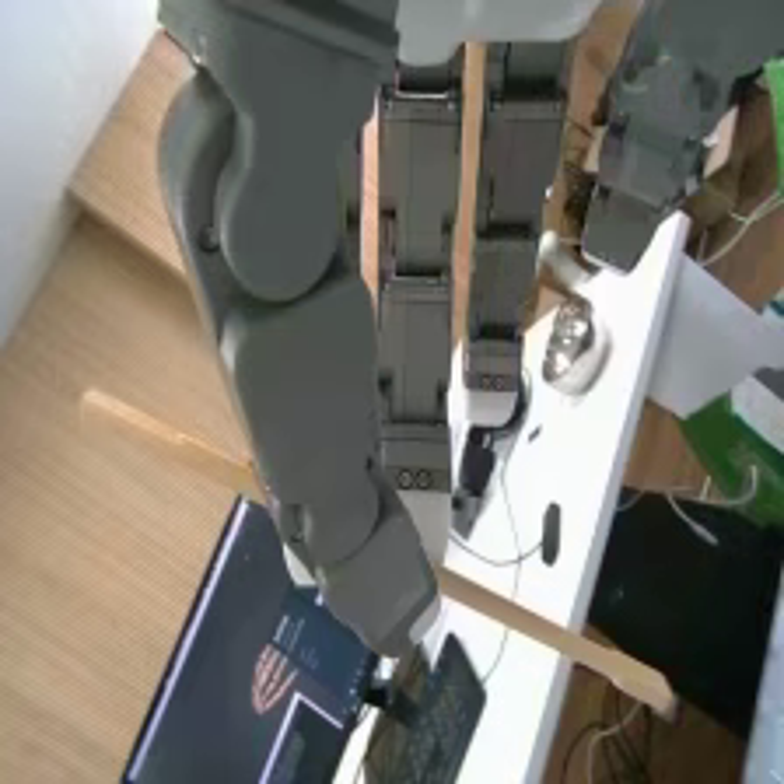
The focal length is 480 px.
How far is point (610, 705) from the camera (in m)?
1.368
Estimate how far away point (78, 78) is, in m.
2.137
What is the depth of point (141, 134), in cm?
245.4
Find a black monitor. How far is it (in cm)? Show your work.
Location: (264, 684)
Edges: (179, 638), (354, 711)
Span in the image = sqrt((354 - 179)^2 + (711 - 638)^2) = 190 px
True span ≈ 31.8 cm
Distance = focal length * true span / span in the image = 480 * 31.8 / 190 = 80.3 cm
